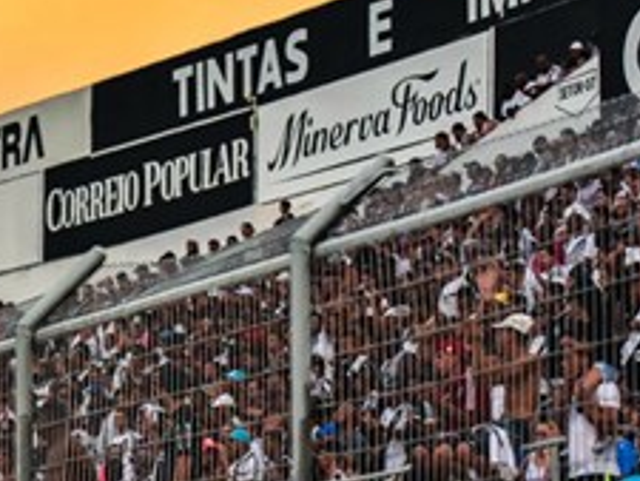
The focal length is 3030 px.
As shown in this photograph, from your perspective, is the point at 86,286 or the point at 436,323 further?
the point at 86,286

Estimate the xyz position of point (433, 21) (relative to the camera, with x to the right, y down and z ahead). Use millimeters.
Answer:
(1118, -2159, 29995)

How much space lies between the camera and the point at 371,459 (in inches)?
357

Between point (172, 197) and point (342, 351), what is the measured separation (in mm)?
24869

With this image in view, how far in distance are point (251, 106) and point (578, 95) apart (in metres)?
7.26

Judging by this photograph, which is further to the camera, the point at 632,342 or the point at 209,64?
the point at 209,64

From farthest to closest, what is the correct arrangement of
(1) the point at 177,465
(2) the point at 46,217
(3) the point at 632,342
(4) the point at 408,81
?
(2) the point at 46,217 → (4) the point at 408,81 → (1) the point at 177,465 → (3) the point at 632,342

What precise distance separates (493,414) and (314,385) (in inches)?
34.7

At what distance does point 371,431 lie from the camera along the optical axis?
908cm

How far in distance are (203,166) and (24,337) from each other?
22.8 meters

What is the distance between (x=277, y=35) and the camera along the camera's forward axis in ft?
107

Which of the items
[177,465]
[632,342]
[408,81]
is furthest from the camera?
[408,81]

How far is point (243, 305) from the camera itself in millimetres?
9712

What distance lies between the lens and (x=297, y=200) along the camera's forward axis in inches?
1246

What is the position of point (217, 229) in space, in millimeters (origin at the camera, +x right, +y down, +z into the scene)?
(-1114, -124, 32966)

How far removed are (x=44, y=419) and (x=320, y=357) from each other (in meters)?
1.77

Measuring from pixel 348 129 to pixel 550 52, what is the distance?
3891 mm

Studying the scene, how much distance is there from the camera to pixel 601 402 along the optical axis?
8104mm

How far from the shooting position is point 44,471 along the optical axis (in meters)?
10.7

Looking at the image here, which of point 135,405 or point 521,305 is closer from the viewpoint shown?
point 521,305

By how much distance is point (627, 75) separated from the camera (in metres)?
24.7

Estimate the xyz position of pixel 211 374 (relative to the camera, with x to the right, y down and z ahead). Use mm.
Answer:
(-350, 434, 9821)

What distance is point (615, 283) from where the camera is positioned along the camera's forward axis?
811cm
